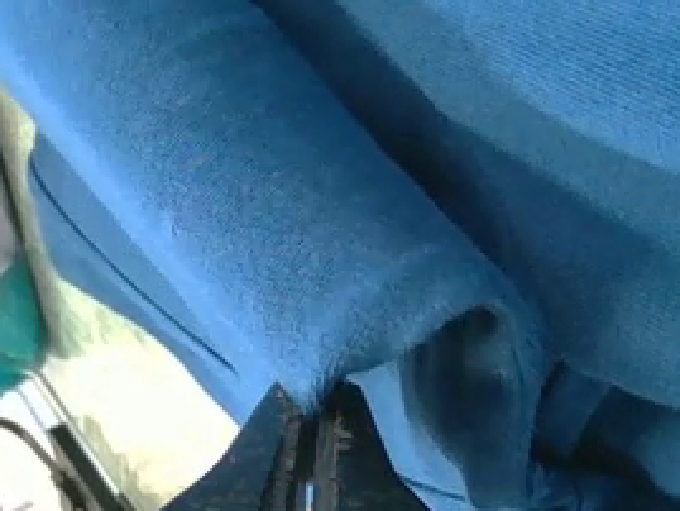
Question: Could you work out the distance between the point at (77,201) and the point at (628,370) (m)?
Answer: about 0.181 m

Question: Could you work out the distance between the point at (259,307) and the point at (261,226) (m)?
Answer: about 0.012 m

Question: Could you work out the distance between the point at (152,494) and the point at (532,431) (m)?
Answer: about 0.354 m

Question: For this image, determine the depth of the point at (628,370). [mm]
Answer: about 132 mm

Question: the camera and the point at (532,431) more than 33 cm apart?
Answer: no

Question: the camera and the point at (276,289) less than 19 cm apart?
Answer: yes

